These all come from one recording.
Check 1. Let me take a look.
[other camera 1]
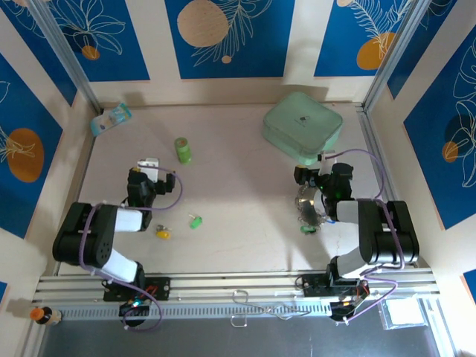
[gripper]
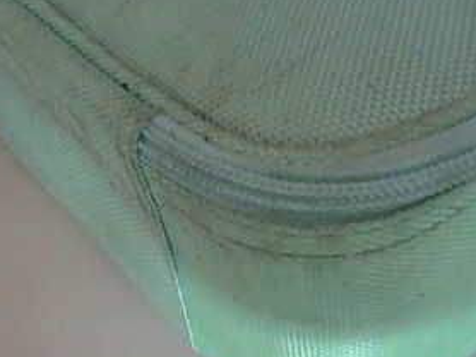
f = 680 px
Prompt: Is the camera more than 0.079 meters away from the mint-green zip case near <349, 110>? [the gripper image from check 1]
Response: Yep

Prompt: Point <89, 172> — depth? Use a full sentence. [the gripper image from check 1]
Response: Point <89, 172> has a depth from the camera of 0.180 meters.

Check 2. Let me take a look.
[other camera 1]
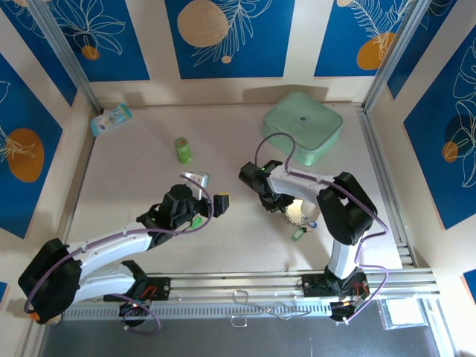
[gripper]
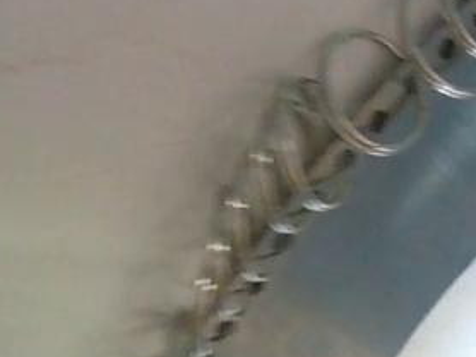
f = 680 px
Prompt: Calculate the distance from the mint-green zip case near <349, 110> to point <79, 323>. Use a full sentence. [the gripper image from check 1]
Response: The Euclidean distance from the mint-green zip case near <349, 110> to point <79, 323> measures 0.121 meters.

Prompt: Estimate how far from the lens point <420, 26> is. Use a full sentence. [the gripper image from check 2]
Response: The depth at point <420, 26> is 0.135 meters.

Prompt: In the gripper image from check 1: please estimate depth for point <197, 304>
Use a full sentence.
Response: Measured from the camera, point <197, 304> is 0.167 meters away.

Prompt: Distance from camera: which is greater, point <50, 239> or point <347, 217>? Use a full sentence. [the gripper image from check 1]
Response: Checking point <50, 239> against point <347, 217>, the farther from the camera turns out to be point <50, 239>.

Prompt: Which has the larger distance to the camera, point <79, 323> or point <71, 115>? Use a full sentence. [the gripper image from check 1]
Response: Of point <79, 323> and point <71, 115>, the camera is farther from point <79, 323>.

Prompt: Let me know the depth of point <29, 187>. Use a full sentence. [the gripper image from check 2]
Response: Looking through the camera, point <29, 187> is about 0.104 meters away.

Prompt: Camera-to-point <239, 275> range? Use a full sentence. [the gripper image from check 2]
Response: Judging by eye, point <239, 275> is 0.125 meters from the camera.

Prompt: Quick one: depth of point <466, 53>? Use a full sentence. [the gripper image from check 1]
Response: The depth at point <466, 53> is 0.127 meters.

